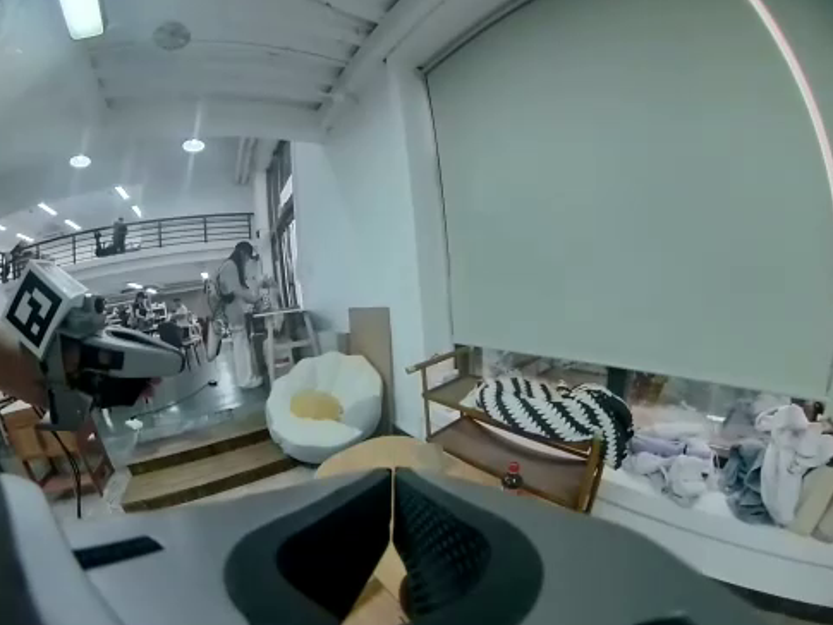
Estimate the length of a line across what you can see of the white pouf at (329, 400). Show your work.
True size: about 86.4 cm
Opposite edges: (270, 433), (379, 374)
Size in pixels = sqrt((379 - 270)^2 + (433 - 374)^2) = 124 px
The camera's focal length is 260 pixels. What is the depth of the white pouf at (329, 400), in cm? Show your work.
Depth = focal length * true size / size in pixels = 260 * 86.4 / 124 = 181.2 cm
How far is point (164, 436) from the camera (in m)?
1.62
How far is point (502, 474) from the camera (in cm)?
80.8
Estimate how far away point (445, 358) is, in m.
1.15
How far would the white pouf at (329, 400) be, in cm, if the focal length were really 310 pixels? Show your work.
Depth = focal length * true size / size in pixels = 310 * 86.4 / 124 = 216.0 cm
